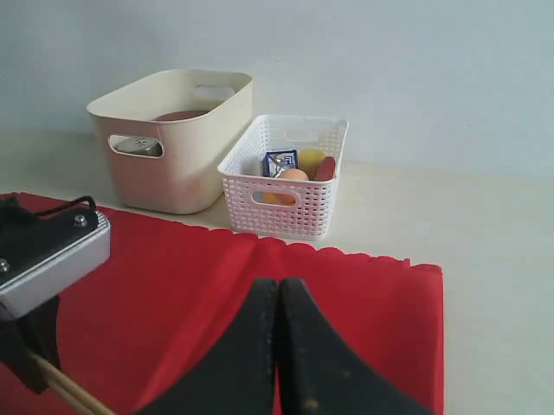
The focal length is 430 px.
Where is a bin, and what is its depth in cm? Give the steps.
Position in the image: (174, 163)
Opposite edges: (99, 141), (235, 141)
Apparent size = 235 − 99 = 136 px
True size ≈ 18.3 cm
Depth = focal length × true size / apparent size = 430 × 18.3 / 136 = 57.9 cm
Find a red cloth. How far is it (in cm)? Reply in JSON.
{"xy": [346, 303], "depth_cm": 43.5}
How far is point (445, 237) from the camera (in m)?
0.54
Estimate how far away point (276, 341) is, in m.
0.10
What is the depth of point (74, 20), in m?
0.76
